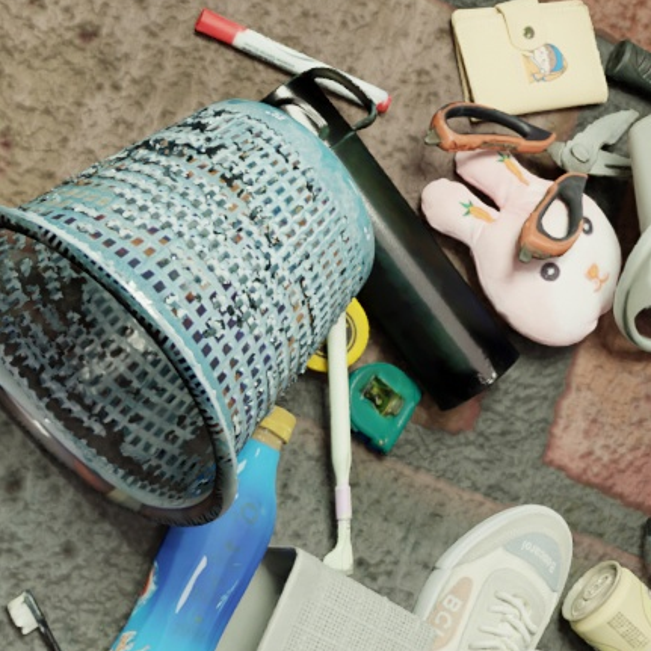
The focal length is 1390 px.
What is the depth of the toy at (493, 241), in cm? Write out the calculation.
Opposite edges: (456, 154), (592, 332)
Physical span across the line of sight ≈ 16.1 cm
Span in the image = √((592 - 456)² + (332 - 154)²) = 224 px
Distance = focal length · physical span / span in the image = 1390 · 16.1 / 224 = 99.9 cm
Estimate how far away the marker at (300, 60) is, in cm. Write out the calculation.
Opposite edges: (197, 18), (389, 105)
Physical span across the line of sight ≈ 14.7 cm
Span in the image = √((389 - 197)² + (105 - 18)²) = 211 px
Distance = focal length · physical span / span in the image = 1390 · 14.7 / 211 = 96.8 cm
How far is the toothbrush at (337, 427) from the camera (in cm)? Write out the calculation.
Opposite edges: (338, 319), (338, 570)
Physical span across the line of sight ≈ 16.8 cm
Span in the image = 570 - 319 = 251 px
Distance = focal length · physical span / span in the image = 1390 · 16.8 / 251 = 93.0 cm
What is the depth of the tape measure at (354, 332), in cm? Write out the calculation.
Opposite edges: (359, 300), (306, 371)
Physical span across the line of sight ≈ 6.0 cm
Span in the image = √((359 - 306)² + (371 - 300)²) = 89 px
Distance = focal length · physical span / span in the image = 1390 · 6.0 / 89 = 93.7 cm
